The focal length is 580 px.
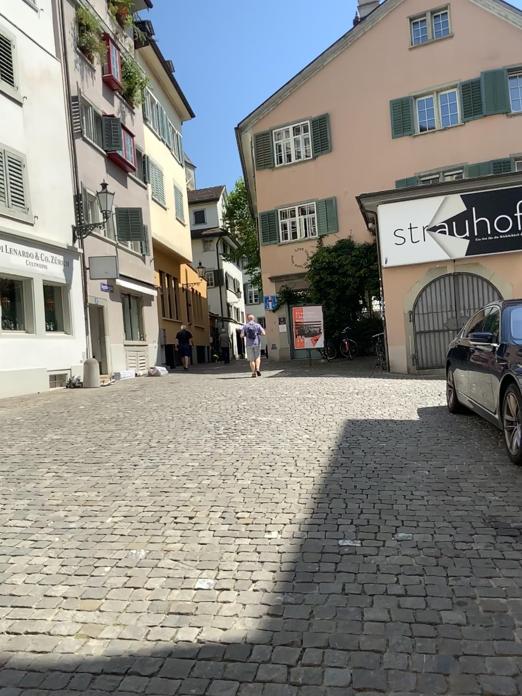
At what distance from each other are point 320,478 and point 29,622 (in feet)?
8.26

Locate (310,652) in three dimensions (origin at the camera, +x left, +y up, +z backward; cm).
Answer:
(-18, -117, -222)

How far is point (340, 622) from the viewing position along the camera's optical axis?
7.93ft

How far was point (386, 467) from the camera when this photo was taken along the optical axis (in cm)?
477

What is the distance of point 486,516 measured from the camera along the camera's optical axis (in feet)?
11.6

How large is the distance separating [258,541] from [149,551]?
2.01ft

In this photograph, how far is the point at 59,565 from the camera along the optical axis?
3158mm

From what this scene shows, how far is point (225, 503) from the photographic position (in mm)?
4074

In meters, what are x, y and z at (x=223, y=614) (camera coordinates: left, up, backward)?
(0.17, -1.17, -2.52)

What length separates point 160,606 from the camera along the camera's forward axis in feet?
8.57

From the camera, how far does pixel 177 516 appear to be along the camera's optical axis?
3.81 metres

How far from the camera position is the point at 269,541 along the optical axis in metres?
3.31

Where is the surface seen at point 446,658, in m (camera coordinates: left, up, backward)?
(-0.68, -1.16, -2.15)

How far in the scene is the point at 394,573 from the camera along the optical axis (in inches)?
111
